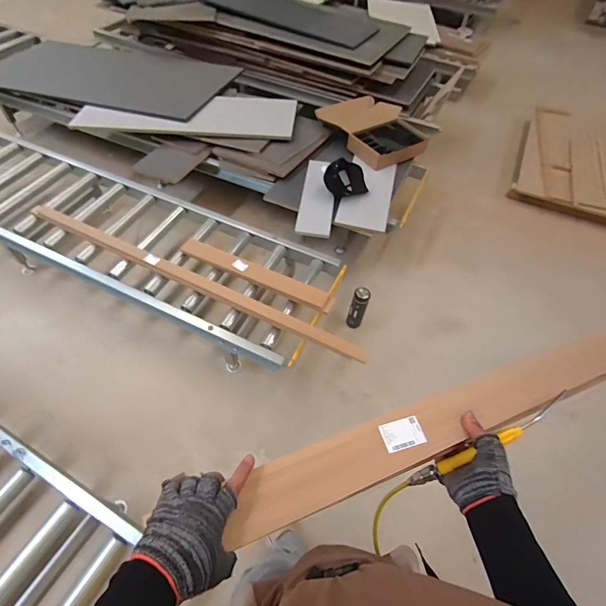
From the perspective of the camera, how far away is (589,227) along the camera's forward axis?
2049mm

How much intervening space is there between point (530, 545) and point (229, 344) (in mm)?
1093

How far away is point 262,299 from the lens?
1463 millimetres

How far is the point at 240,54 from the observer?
2314 millimetres

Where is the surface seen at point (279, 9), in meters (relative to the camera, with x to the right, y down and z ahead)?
(-0.139, -1.653, 2.179)

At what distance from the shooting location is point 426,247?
178.9 cm

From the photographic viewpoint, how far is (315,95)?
89.54 inches

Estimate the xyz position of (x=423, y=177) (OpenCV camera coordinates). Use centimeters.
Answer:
(59.6, -61.5, 186.7)

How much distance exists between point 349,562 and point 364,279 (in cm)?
140.8

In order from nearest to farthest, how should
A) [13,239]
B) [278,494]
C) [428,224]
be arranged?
[278,494]
[13,239]
[428,224]

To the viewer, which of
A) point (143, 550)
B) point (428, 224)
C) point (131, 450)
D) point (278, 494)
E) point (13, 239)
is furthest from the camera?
point (428, 224)

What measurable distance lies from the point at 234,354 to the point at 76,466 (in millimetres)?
689

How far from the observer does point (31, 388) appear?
1306mm

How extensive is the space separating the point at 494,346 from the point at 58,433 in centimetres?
175.8

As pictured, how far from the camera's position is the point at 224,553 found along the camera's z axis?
392 mm

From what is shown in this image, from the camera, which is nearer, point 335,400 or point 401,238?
point 335,400

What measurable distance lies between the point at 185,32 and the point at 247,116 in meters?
0.92

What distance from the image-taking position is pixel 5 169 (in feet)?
5.73

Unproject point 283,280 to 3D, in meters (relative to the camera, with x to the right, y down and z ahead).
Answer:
(-0.079, -0.084, 1.432)

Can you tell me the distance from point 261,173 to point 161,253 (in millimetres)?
631

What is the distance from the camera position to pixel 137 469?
1.27m

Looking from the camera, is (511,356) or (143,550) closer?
(143,550)

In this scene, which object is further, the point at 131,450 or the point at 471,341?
the point at 471,341
